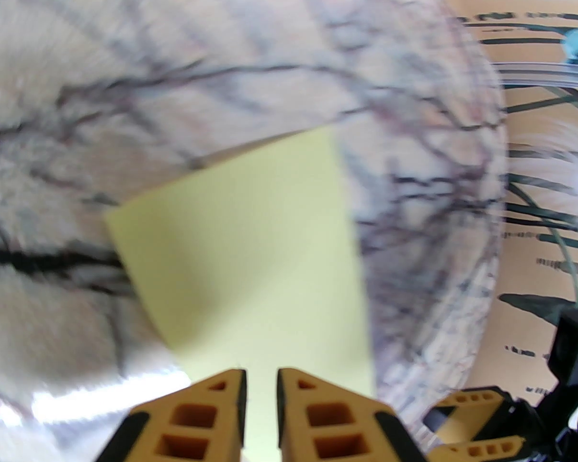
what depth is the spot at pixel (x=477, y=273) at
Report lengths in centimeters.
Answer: 35.7 centimeters.
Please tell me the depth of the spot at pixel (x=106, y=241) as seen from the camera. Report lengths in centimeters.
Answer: 8.2 centimeters.
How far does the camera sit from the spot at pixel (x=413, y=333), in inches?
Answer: 9.2 inches.
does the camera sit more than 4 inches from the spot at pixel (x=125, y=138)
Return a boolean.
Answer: False
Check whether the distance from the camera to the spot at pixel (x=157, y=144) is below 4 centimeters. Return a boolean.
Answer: False
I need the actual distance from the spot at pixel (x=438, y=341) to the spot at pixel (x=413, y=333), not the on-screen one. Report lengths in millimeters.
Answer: 86 millimeters.
